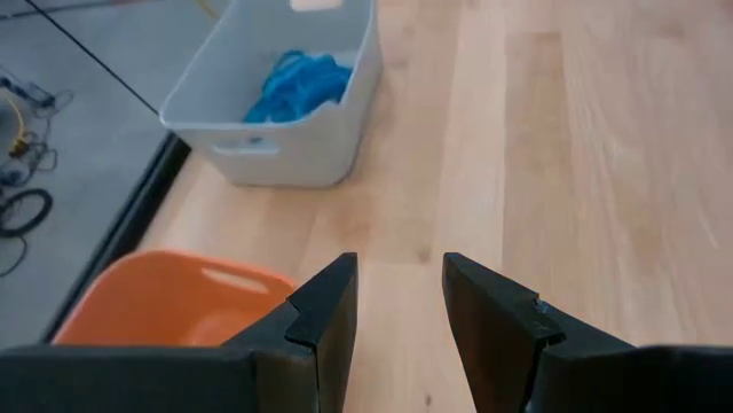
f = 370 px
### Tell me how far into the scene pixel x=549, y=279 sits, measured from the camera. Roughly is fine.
23 cm

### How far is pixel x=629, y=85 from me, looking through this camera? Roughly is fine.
29 cm

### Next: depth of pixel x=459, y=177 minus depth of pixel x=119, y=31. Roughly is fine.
-228 cm

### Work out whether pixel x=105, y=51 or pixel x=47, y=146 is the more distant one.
pixel x=105, y=51

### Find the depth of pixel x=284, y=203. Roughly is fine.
31 cm

